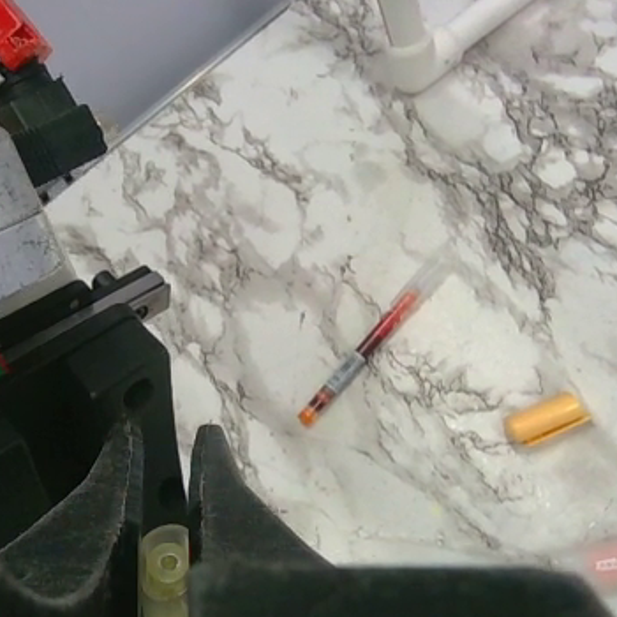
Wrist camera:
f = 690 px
Query: If you push the yellow-orange cap located at [552, 416] toward the centre of the photo, on which side of it are you, left or right?
Result: right
Query: Relative to the yellow-orange cap located at [552, 416], is steering to the left a move away from or toward it?
Result: away from
